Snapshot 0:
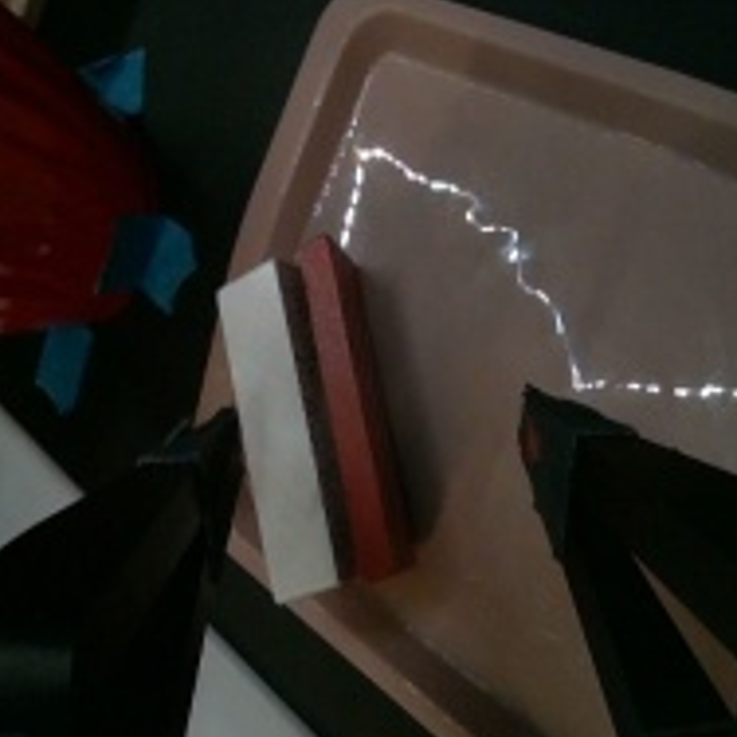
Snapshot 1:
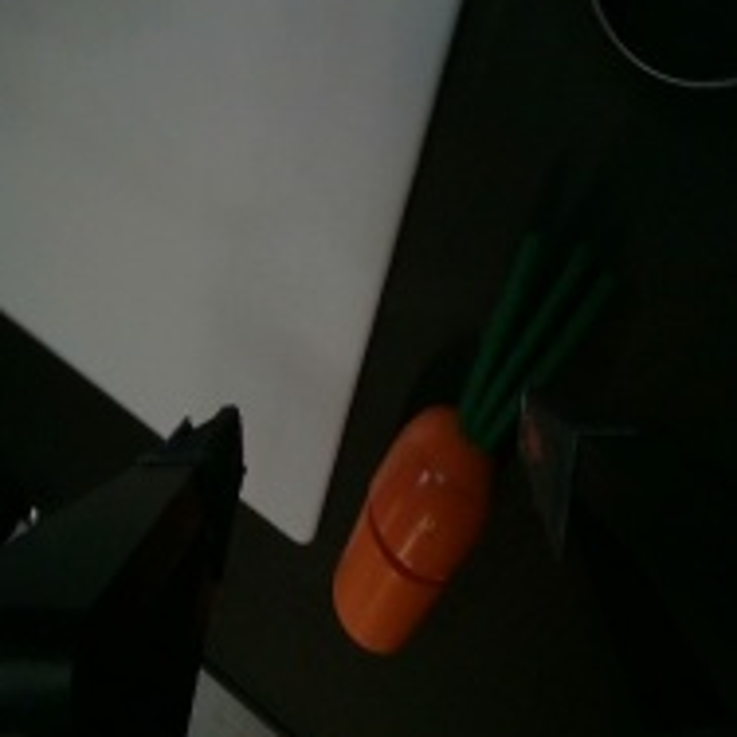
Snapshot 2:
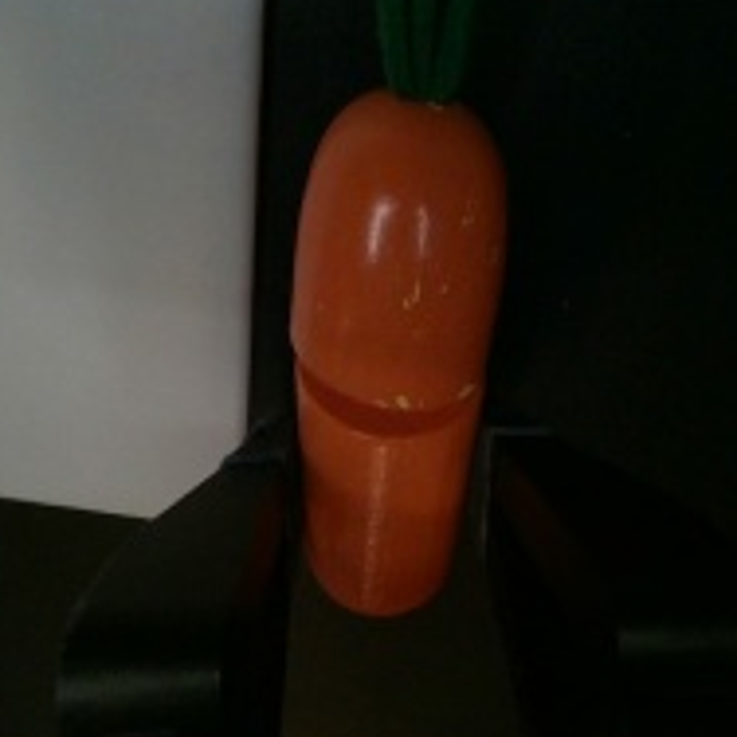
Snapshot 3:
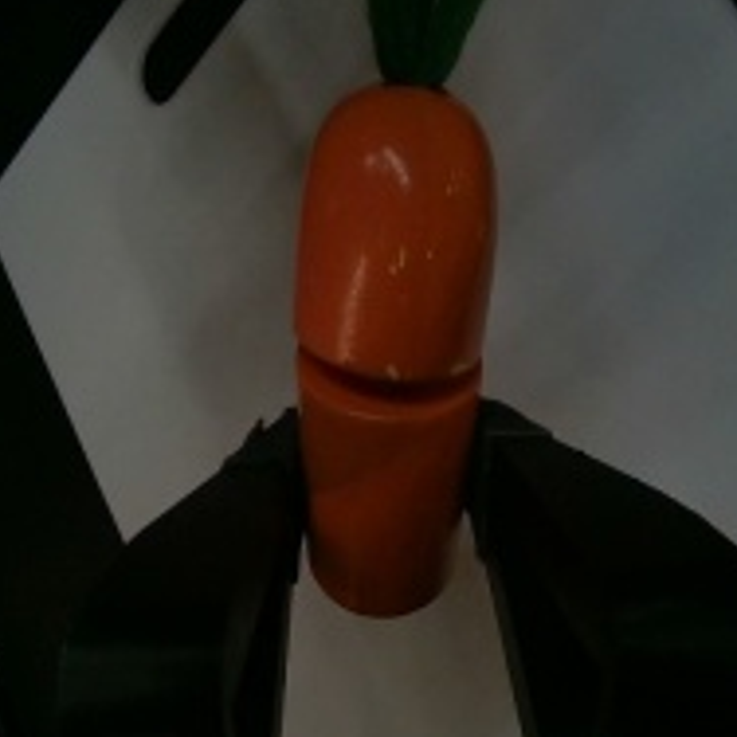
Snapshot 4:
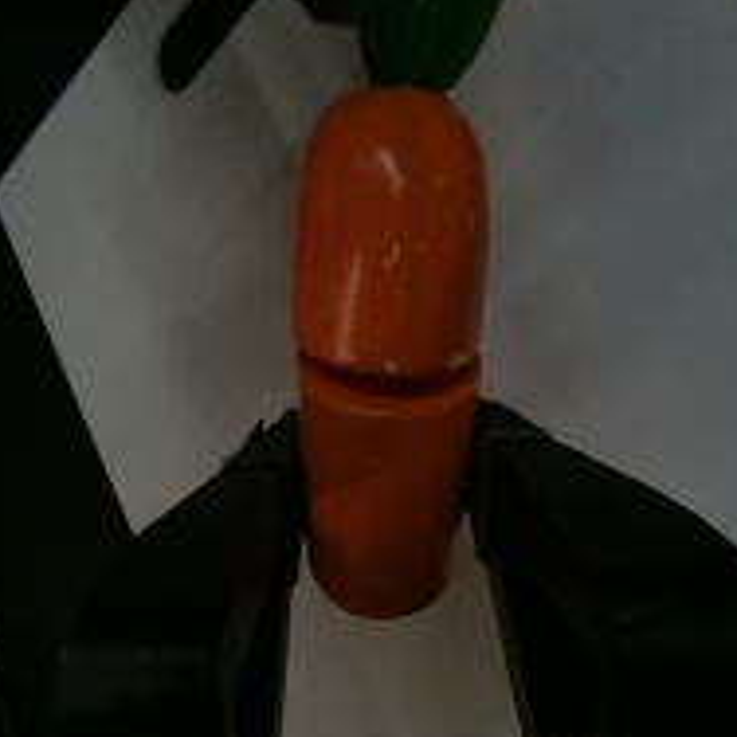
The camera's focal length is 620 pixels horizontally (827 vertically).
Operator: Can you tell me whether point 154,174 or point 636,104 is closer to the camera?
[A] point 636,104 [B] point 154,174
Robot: A
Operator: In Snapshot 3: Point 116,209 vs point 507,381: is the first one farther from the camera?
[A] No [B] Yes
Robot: B
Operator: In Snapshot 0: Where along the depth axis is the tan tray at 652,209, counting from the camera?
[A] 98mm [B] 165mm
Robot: B
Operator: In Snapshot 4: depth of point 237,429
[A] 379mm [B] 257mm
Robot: B
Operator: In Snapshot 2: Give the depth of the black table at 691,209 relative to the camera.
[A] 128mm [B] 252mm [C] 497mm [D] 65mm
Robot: A
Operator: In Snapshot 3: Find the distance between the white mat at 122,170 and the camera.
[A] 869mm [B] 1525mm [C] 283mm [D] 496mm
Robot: C
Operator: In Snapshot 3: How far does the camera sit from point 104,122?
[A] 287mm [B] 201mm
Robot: A
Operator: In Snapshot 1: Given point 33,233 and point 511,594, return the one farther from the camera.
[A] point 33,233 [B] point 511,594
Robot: A
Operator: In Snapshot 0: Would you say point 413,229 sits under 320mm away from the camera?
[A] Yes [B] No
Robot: A
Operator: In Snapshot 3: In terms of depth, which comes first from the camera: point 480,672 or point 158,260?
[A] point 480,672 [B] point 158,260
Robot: A
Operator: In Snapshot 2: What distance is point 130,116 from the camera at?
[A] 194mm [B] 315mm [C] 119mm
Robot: C
